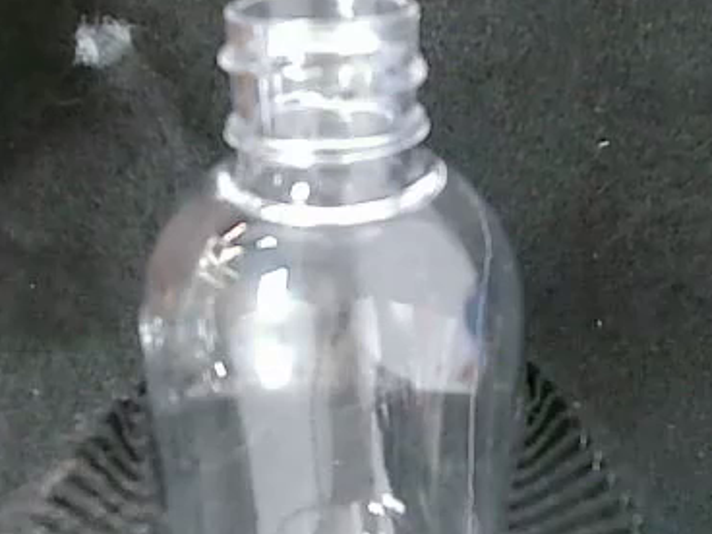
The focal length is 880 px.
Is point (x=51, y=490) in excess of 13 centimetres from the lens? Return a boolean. false
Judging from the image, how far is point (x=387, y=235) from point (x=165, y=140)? Around 6.4 centimetres.
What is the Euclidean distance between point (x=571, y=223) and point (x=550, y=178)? Best guess: 0.8 centimetres.
